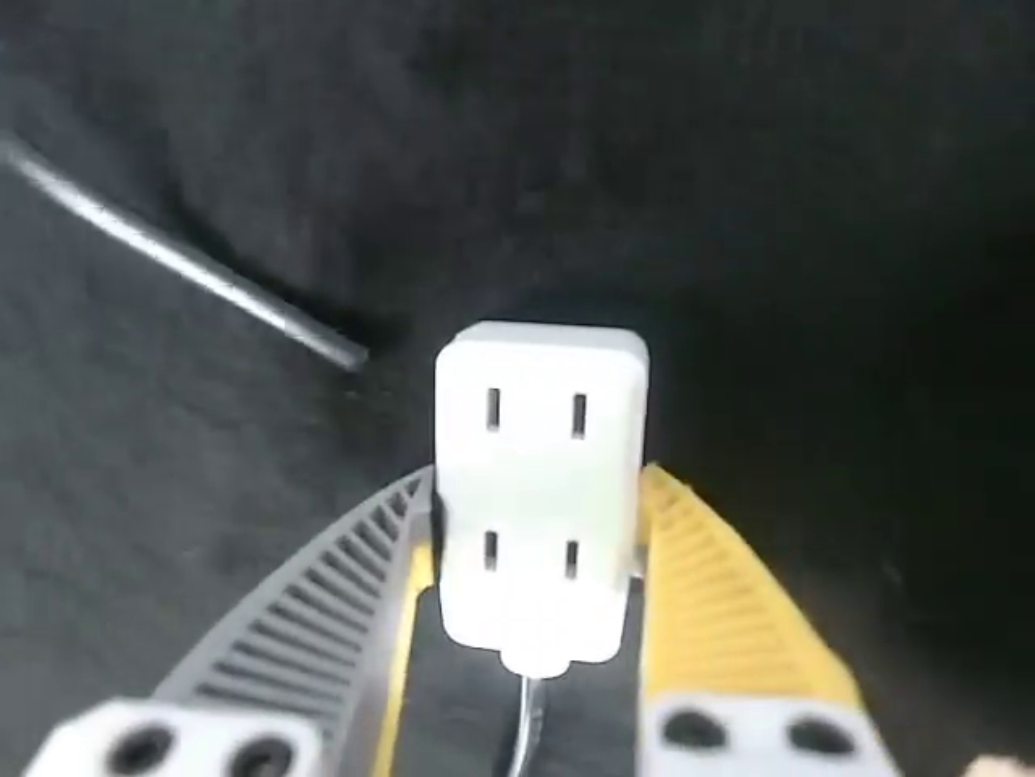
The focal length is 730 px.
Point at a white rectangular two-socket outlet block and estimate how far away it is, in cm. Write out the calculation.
Pixel: (540, 403)
Endpoints: (524, 673), (544, 326)
Size in pixels = sqrt((544 - 524)^2 + (673 - 326)^2) = 348 px
Real size ≈ 5.2 cm
Distance = focal length * real size / size in pixels = 730 * 5.2 / 348 = 10.9 cm
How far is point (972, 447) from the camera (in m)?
0.109
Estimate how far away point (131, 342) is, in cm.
14.8
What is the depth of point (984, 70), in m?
0.097
